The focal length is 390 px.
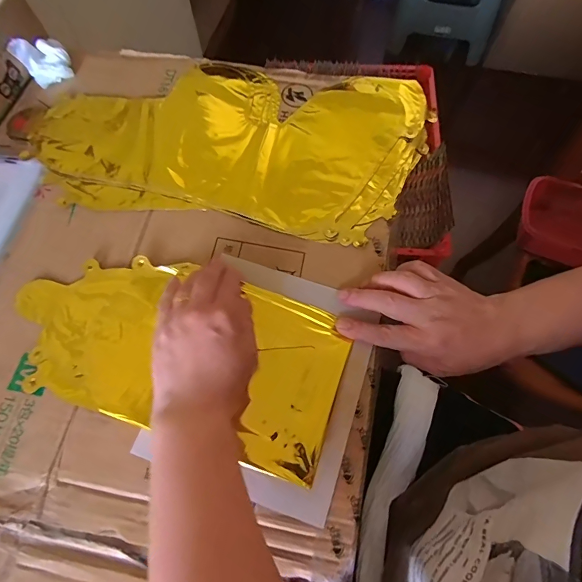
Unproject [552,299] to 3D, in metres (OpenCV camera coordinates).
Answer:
(0.213, 0.007, 0.316)

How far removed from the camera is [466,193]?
5.188ft

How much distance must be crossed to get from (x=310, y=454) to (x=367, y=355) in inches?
3.82

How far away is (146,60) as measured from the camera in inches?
19.22

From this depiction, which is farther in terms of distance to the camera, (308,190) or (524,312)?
(308,190)

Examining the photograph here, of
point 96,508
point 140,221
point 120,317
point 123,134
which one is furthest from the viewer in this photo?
point 123,134

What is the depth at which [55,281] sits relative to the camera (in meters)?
0.373

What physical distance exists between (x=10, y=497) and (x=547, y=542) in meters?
0.380

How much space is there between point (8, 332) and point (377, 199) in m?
0.379

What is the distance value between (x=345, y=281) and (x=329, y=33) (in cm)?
164.8

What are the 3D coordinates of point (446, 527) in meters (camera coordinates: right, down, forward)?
(0.135, 0.207, 0.338)

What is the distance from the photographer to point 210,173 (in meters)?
0.413

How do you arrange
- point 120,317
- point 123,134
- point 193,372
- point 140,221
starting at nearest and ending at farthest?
point 193,372
point 120,317
point 140,221
point 123,134

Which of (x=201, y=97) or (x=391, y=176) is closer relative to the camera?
(x=391, y=176)

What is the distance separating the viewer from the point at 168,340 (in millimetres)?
292

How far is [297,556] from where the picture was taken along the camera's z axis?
0.292 m

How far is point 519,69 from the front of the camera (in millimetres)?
1597

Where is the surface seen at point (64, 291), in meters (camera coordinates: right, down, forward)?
(-0.214, 0.001, 0.365)

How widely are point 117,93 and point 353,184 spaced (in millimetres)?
311

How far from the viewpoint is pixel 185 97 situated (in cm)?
46.0

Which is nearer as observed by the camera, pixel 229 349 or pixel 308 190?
pixel 229 349

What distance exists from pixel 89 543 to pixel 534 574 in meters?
0.299

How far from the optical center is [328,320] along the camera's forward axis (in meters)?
0.356
